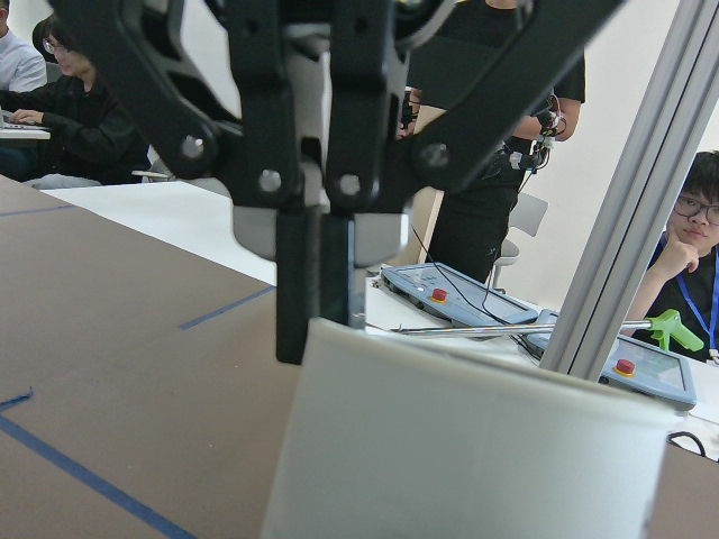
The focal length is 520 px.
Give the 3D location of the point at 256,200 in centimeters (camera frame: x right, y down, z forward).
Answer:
(-2.6, -1.7, 12.8)

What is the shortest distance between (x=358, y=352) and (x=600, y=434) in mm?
44

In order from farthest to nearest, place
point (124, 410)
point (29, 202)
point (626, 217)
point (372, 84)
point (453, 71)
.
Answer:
point (453, 71), point (29, 202), point (626, 217), point (124, 410), point (372, 84)

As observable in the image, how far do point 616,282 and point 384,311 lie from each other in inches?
21.22

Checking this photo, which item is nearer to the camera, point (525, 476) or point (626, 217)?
point (525, 476)

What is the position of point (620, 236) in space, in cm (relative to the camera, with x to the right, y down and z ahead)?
(26.4, -3.2, 52.7)

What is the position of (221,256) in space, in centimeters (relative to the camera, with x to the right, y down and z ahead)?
(-29.5, -2.4, 110.4)

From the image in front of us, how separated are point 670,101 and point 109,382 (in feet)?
1.89

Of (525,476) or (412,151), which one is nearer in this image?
(525,476)

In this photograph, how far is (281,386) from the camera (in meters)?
0.51

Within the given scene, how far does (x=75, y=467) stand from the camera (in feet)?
1.18

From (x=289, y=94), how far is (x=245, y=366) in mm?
450

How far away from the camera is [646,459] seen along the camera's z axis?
9.3cm

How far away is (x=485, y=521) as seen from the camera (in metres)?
0.09

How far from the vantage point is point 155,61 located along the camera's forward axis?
117 mm

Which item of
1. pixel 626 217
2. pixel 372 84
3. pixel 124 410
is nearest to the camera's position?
pixel 372 84

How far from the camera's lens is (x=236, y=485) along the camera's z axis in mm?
380

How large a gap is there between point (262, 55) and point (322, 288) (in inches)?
2.19

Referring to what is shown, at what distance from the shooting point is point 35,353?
47.3 centimetres

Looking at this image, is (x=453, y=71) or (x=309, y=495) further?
(x=453, y=71)

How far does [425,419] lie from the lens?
0.304ft

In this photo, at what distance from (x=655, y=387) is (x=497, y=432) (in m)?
0.96

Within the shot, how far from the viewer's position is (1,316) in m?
0.52
